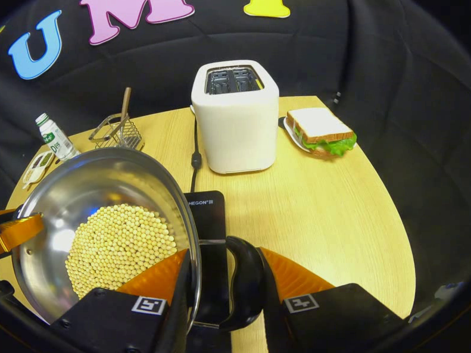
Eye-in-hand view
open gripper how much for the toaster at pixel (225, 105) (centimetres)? I'd estimate 11.4 cm.
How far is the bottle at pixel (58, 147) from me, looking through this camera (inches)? 14.9 in from the camera.
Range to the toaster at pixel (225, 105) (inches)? It's roughly 9.2 in from the lens.
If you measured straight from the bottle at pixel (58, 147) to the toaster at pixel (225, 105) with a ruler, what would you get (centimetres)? 47.4 cm or so.
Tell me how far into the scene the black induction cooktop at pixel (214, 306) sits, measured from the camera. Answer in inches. It's roughly 6.2 in from the lens.
